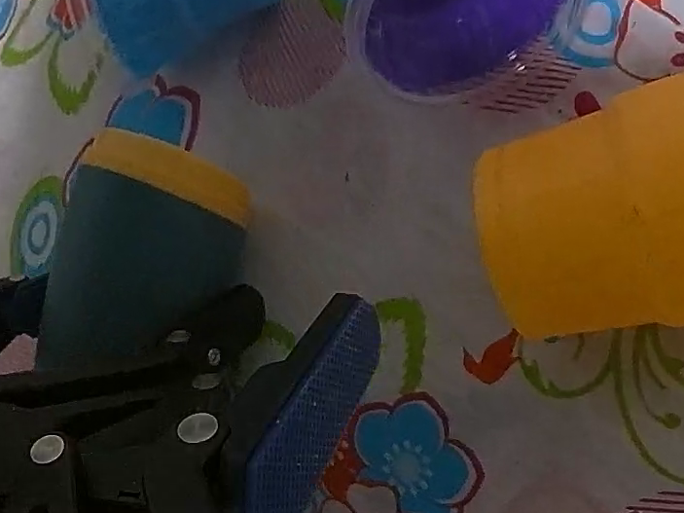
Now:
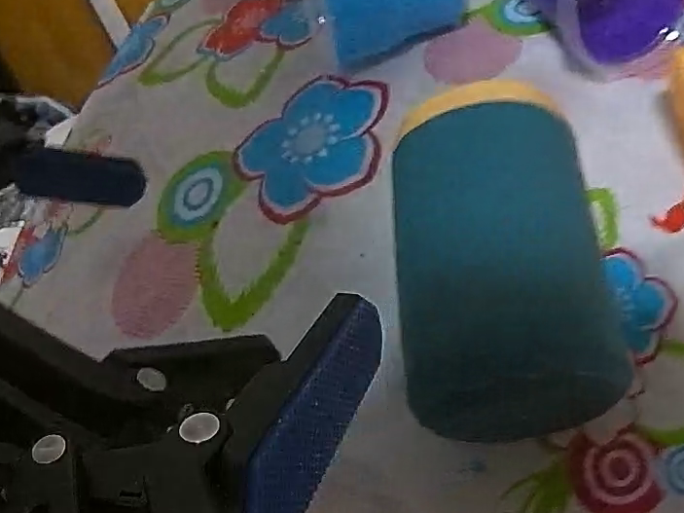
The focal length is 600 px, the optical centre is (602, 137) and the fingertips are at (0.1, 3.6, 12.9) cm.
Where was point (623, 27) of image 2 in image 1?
[458, 39]
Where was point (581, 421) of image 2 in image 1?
out of view
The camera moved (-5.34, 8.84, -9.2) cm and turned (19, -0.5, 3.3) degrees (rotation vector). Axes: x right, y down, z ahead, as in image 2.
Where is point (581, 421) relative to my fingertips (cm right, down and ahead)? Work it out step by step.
Same point in image 1: out of view, so can't triangulate
Depth ~ 16.2 cm
Right of the camera ~ -0.6 cm
Down from the camera ~ 8.3 cm
From the fingertips = (right, down, depth) - fingertips = (-0.6, 8.3, 16.2) - (0.1, 3.6, 12.9) = (-0.7, 4.7, 3.3) cm
Is that point where the fingertips would close? no
